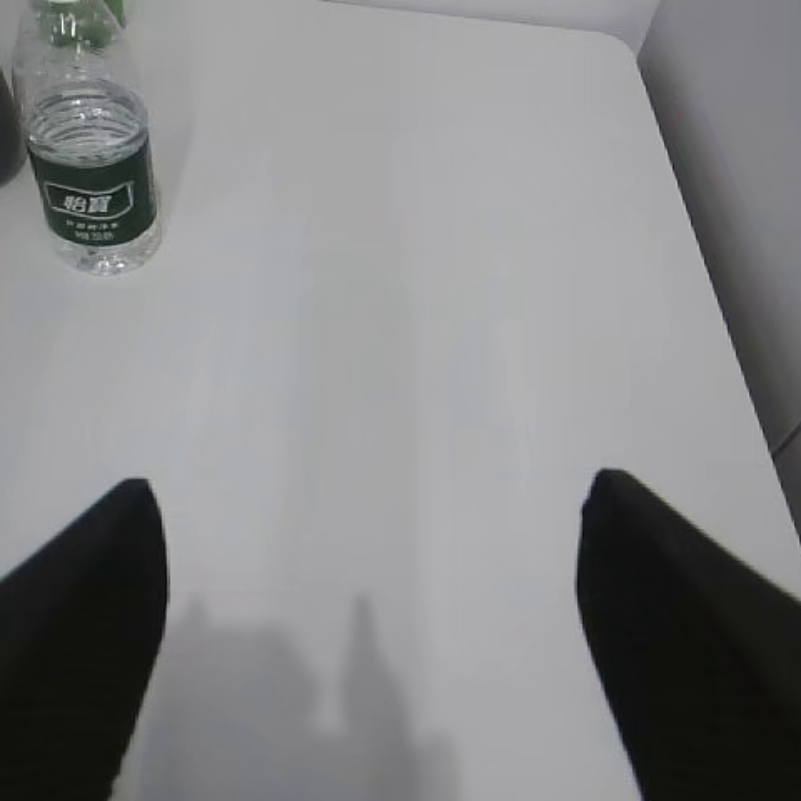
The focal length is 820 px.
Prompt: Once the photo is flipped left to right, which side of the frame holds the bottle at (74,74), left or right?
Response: Right.

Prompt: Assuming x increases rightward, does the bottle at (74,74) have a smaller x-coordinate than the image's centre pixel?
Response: Yes.

